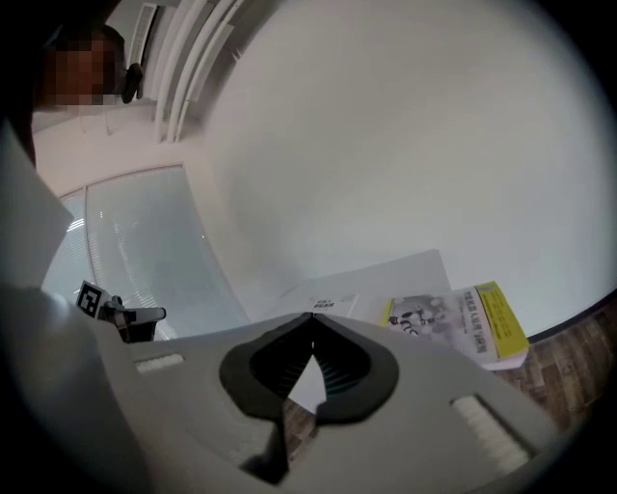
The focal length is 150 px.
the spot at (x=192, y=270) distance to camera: 104.4 centimetres.
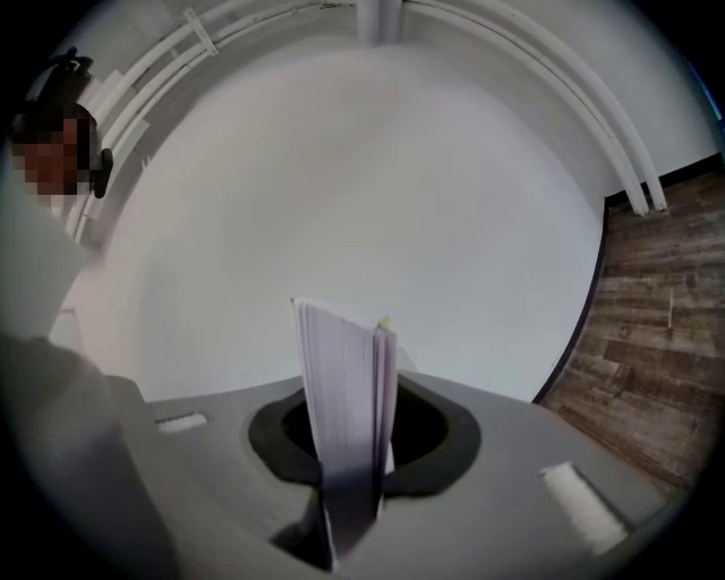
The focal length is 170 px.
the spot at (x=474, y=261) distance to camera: 47.8 centimetres.
